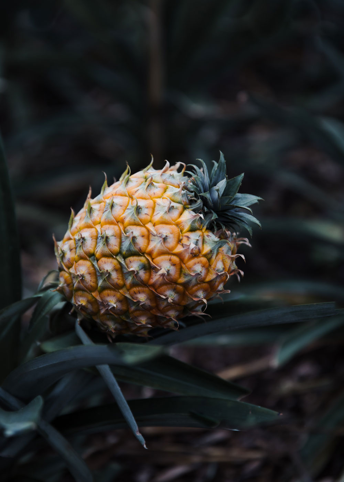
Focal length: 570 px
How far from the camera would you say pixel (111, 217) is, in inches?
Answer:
18.1 inches.
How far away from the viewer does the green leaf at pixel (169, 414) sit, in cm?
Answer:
47.3 centimetres.
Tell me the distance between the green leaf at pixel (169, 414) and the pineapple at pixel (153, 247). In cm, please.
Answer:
14.2 centimetres.
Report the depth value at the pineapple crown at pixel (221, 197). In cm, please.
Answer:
47.1 centimetres.
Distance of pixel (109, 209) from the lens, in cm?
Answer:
46.3 centimetres.
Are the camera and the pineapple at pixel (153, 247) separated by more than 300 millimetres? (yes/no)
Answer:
Yes.
